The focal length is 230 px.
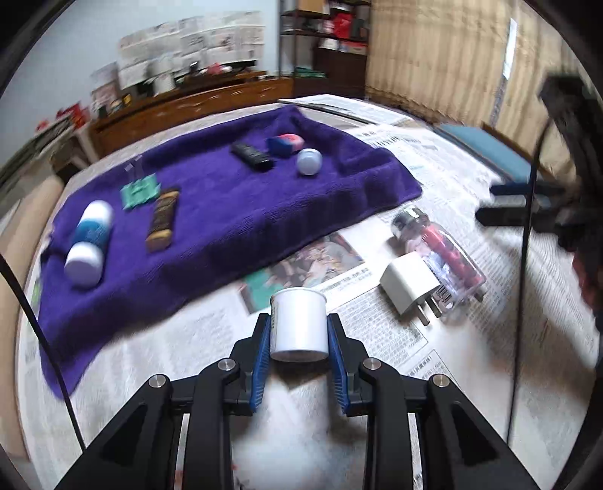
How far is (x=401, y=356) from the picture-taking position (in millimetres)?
119

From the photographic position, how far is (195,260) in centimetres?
12.4

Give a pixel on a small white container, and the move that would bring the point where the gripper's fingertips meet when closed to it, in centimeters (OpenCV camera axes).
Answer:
[299,324], offset (0.1, -0.7, -3.1)

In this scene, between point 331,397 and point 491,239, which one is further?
point 491,239

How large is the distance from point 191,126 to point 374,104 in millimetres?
2576

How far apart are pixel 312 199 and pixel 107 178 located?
0.26m

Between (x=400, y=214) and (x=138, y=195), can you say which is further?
(x=138, y=195)

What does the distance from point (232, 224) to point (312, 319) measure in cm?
7.1

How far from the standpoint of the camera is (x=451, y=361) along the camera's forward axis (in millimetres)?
114

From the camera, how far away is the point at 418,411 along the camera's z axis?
6.2 centimetres

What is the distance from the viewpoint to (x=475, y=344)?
119 mm

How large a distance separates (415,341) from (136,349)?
176 millimetres

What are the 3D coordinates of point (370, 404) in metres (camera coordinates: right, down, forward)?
(0.024, 0.046, 0.063)

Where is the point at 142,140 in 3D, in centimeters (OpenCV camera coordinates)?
(-32.3, -25.3, 35.3)

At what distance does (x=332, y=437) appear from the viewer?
92 millimetres

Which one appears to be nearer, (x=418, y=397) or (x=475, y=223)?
(x=418, y=397)

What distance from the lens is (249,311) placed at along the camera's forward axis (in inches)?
5.35

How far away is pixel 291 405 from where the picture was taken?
0.338ft
